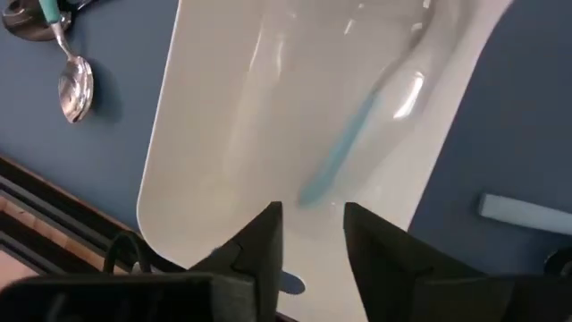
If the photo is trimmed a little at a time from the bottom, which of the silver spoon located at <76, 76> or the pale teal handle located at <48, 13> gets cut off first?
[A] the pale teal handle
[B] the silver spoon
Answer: [B] the silver spoon
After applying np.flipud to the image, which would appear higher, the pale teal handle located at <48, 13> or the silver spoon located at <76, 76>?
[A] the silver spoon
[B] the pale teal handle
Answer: [A] the silver spoon
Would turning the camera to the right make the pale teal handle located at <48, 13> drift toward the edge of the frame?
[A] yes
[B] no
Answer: [A] yes
